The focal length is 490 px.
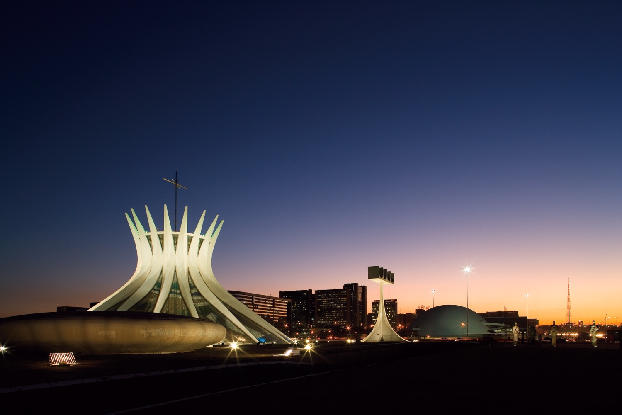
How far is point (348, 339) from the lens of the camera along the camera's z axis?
4753 centimetres

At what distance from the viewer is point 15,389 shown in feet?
22.9

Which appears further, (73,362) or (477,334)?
(477,334)

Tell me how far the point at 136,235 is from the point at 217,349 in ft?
40.9

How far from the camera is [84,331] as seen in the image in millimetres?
16953

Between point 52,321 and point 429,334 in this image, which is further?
point 429,334

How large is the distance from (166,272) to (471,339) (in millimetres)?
41577

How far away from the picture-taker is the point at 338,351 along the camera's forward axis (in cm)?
2012

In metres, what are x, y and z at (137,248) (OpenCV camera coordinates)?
(-11.76, 2.75, 32.81)

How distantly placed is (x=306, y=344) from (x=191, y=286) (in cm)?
852

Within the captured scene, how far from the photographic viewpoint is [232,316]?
2898cm

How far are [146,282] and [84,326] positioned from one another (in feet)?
45.8

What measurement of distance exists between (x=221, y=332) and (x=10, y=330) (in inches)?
317

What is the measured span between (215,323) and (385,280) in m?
22.9

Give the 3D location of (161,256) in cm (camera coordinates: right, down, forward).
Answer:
(-995, 323, 3231)

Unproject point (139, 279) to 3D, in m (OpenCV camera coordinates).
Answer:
(-11.11, 4.64, 31.39)

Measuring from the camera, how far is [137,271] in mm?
32188

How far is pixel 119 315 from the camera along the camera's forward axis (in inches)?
717

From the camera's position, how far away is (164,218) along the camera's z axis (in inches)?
1286

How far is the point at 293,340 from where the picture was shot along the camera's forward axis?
31.6 metres

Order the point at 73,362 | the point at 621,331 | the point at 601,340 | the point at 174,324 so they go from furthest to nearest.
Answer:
the point at 601,340
the point at 621,331
the point at 174,324
the point at 73,362

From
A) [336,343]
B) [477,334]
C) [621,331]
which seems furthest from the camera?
[477,334]

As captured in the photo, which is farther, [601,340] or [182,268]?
[601,340]
